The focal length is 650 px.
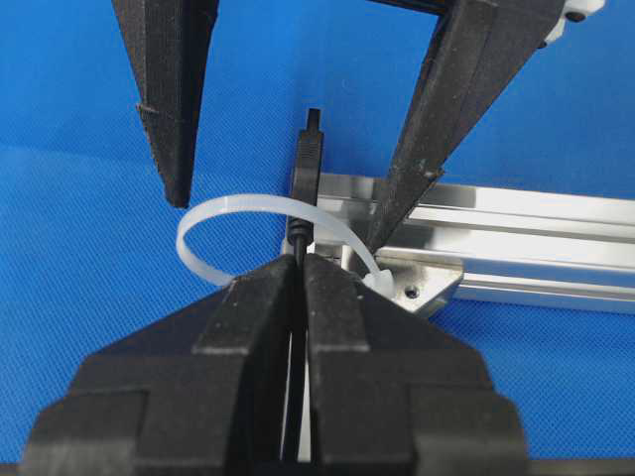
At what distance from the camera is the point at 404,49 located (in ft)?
0.952

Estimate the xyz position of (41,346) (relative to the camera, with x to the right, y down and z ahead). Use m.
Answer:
(-0.088, 0.032, 0.208)

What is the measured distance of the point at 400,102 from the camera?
27.1 centimetres

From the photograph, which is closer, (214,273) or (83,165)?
(214,273)

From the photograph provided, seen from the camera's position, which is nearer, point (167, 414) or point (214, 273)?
point (167, 414)

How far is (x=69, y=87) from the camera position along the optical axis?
27.1 cm

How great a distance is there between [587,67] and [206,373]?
0.870ft

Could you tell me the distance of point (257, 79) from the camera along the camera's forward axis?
277 mm

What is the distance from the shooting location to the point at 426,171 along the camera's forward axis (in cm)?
14.7

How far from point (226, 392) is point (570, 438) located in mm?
155

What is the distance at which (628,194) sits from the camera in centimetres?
24.8

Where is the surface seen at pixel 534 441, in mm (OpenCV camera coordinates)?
(67, 59, 196)

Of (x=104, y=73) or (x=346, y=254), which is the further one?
(x=104, y=73)

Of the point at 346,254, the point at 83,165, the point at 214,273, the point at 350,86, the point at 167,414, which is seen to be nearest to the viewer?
the point at 167,414

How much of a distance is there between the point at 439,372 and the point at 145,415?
0.036 meters

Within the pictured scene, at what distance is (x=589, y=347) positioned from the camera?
0.700 feet

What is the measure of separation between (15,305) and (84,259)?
0.027 meters

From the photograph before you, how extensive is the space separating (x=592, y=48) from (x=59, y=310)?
25.3 cm

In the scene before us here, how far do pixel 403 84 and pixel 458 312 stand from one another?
11.0 centimetres

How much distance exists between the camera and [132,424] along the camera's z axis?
70 millimetres

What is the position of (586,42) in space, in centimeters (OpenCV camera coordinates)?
(12.6, -9.4, 29.6)

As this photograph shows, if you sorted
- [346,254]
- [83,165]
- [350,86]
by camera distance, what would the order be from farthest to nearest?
1. [350,86]
2. [83,165]
3. [346,254]

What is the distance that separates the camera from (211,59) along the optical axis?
28.3 centimetres
